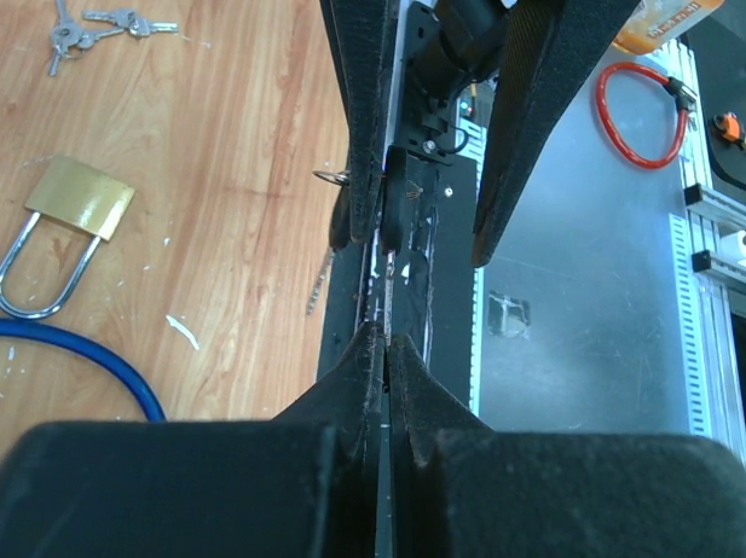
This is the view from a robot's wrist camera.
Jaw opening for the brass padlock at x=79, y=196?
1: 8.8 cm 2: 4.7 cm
2
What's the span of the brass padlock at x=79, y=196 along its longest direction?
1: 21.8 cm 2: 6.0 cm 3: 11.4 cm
3
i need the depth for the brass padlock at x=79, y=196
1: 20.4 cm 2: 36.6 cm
2
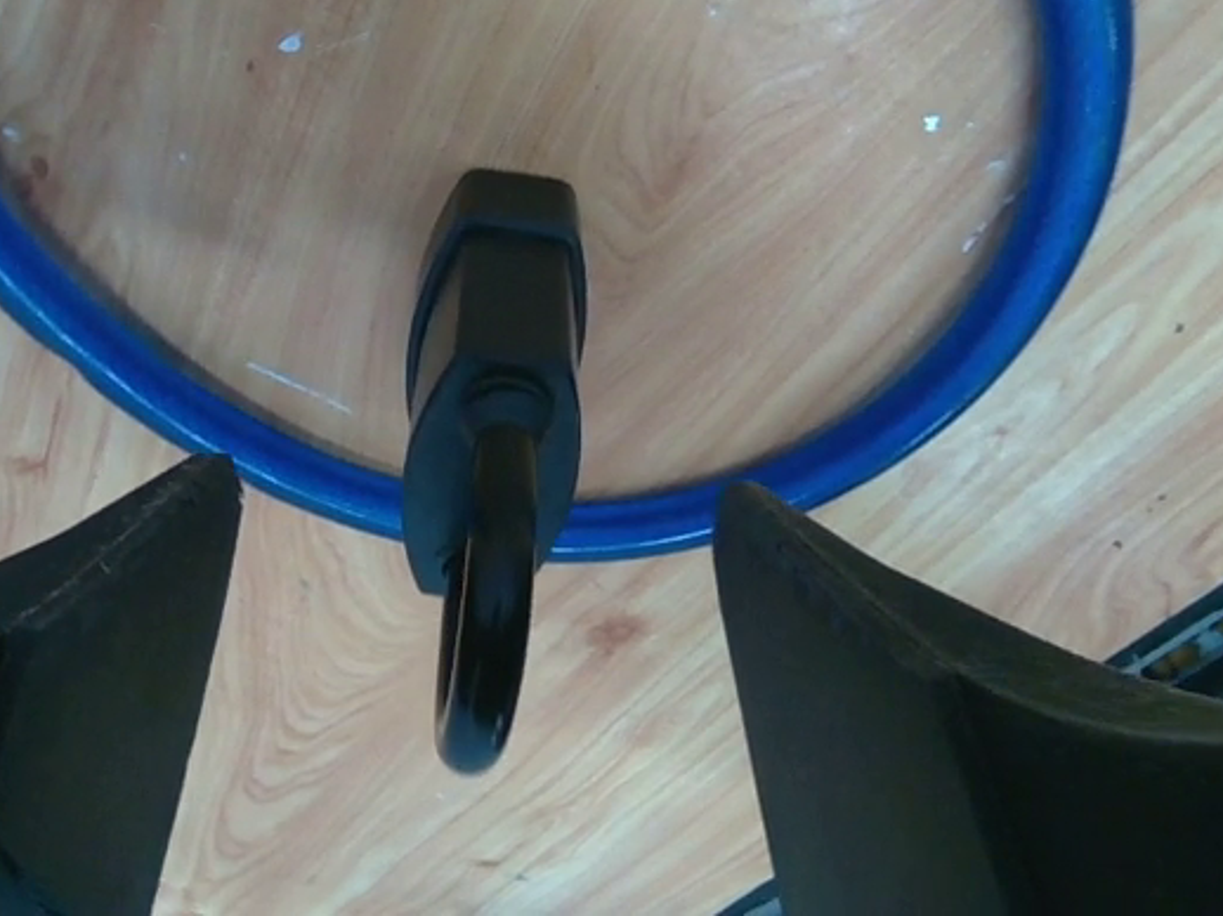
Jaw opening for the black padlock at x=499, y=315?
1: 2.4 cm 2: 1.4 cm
1
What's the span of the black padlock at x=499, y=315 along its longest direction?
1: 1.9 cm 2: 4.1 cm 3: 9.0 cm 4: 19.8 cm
3
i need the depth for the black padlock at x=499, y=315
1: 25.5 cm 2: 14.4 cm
2
